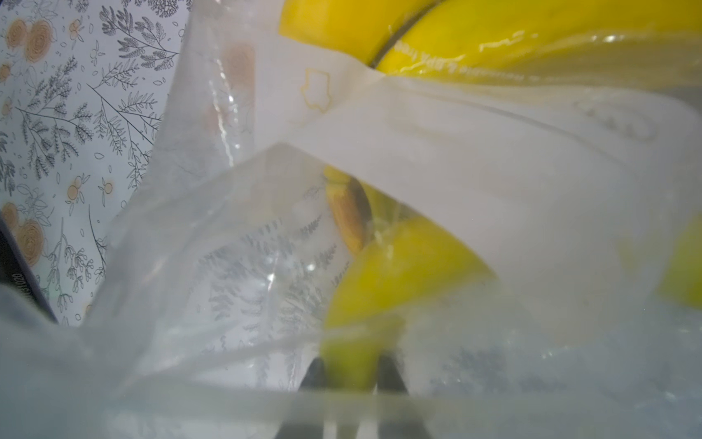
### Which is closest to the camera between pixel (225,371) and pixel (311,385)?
Pixel (311,385)

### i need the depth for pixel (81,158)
~0.228m

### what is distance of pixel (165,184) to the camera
~0.197m

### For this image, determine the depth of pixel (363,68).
~0.103m

